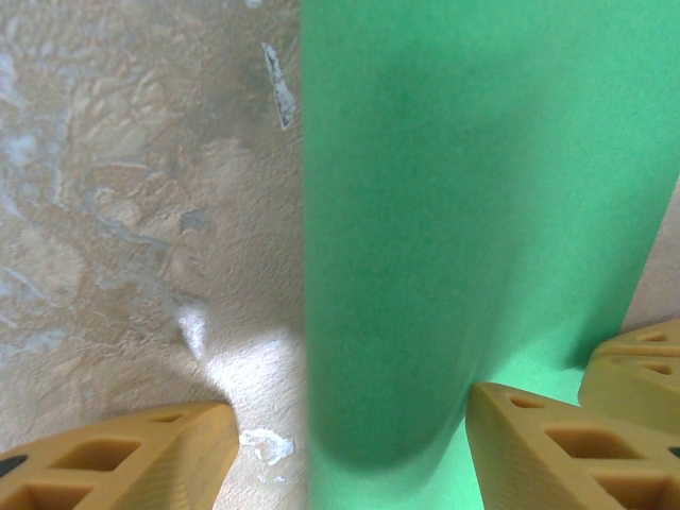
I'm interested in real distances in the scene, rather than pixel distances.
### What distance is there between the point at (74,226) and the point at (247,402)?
About 4.9 cm.

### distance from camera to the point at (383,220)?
About 7.4 cm.

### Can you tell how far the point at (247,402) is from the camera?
About 8.9 cm.

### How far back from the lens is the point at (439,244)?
About 7.9 cm.

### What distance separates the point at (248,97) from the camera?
About 6.1 cm.

